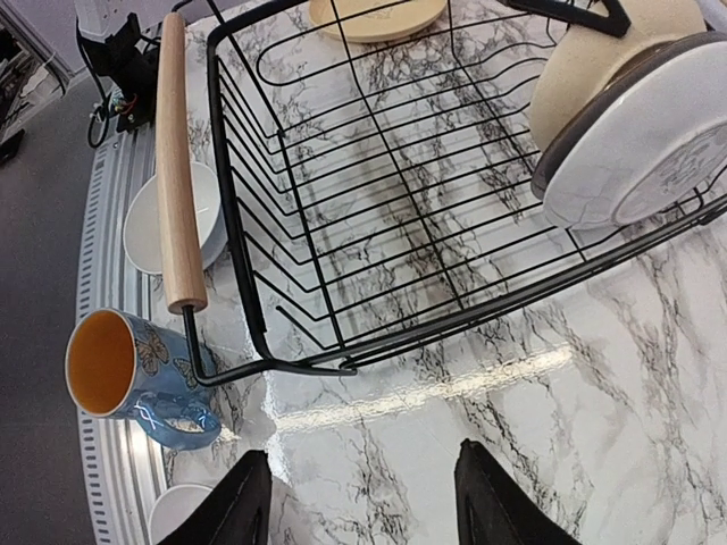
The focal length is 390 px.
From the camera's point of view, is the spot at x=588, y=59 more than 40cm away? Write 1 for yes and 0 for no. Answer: 0
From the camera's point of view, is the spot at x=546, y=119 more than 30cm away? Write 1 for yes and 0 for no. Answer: 0
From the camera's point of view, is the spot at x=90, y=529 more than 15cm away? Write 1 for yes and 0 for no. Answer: 1
